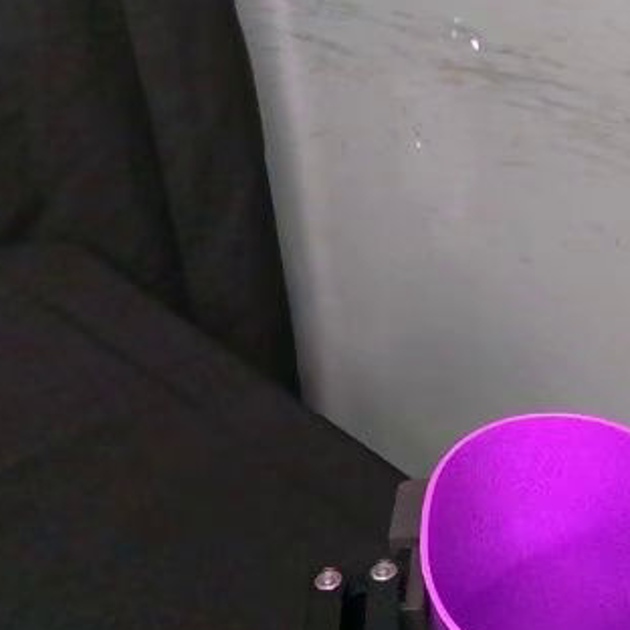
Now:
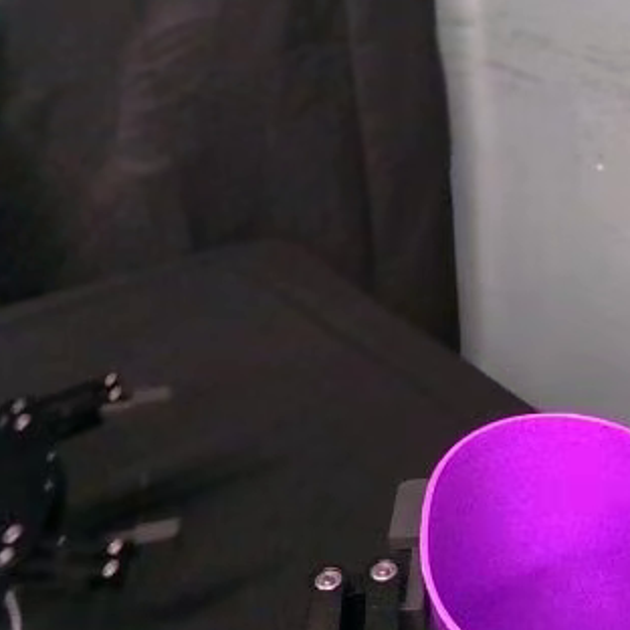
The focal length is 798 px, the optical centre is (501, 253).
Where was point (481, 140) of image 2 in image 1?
[298, 120]
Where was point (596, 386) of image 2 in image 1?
[436, 378]
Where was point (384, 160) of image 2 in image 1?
[181, 146]
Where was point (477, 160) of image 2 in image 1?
[297, 142]
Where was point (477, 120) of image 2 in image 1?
[292, 98]
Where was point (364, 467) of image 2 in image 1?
[117, 508]
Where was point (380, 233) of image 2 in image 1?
[184, 228]
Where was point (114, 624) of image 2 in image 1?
out of view
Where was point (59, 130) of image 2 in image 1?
out of view
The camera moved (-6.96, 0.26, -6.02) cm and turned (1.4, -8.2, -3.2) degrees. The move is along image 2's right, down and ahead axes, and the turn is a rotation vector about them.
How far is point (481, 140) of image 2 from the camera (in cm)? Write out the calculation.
In image 1: (298, 120)
Lens distortion: small
With the camera's turn undone = (298, 120) rotated by (-1.4, 8.2, 3.2) degrees = (423, 135)
Parallax in x = 423 − 481 = -58 px
Pixels from centre = 423 − 501 = -78 px
Depth = (focal length × move right − pixels from centre × move ahead) ÷ parallax = (798 × (-6.96) − (-78) × (-6.02)) ÷ (-58) = (-5554.08 − 469.56) ÷ (-58) = -6023.64 ÷ (-58) = 103.9 cm
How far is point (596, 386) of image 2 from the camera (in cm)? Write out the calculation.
In image 1: (436, 378)
Lens distortion: small
With the camera's turn undone = (436, 378) rotated by (-1.4, 8.2, 3.2) degrees = (543, 397)
Parallax in x = 543 − 596 = -53 px
Pixels from centre = 543 − 501 = 42 px
Depth = (focal length × move right − pixels from centre × move ahead) ÷ parallax = (798 × (-6.96) − 42 × (-6.02)) ÷ (-53) = (-5554.08 − (-252.84)) ÷ (-53) = -5301.24 ÷ (-53) = 100.0 cm
